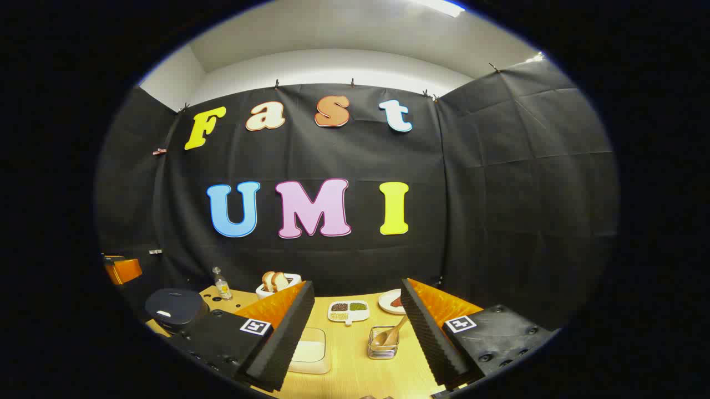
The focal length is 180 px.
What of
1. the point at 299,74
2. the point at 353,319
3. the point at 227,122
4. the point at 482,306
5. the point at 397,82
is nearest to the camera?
the point at 353,319

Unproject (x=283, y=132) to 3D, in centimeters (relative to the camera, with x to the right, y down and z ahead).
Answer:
(-41.6, -46.3, 88.4)

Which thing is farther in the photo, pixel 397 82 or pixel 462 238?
pixel 397 82

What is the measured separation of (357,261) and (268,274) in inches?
19.14

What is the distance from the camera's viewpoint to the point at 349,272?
88.9 cm

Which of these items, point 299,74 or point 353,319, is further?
point 299,74

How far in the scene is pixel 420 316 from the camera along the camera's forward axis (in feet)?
0.28

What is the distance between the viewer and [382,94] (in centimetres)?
104.1

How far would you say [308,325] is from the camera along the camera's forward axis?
49.7cm

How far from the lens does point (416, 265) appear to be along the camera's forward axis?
0.99m

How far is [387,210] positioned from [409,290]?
0.86 meters

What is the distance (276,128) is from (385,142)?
26.11 inches

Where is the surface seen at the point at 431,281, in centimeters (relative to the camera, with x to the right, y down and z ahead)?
(50.6, 58.5, 100.3)

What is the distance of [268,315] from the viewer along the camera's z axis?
7.8cm

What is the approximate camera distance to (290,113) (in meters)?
0.90

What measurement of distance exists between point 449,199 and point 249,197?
1.18m

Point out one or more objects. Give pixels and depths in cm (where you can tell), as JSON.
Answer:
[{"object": "small clear chopstick holder", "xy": [383, 350]}, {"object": "rice cooker", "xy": [174, 307]}, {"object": "plate", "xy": [387, 300], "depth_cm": 66.5}]

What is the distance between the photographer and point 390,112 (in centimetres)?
102.9
